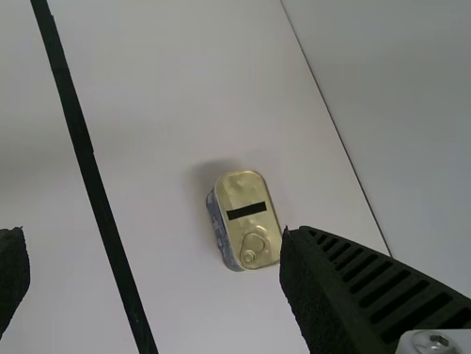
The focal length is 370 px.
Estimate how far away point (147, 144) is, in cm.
41.6
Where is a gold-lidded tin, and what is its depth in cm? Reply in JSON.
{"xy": [247, 220], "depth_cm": 37.0}
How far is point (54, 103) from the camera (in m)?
0.41
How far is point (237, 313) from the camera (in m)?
0.39
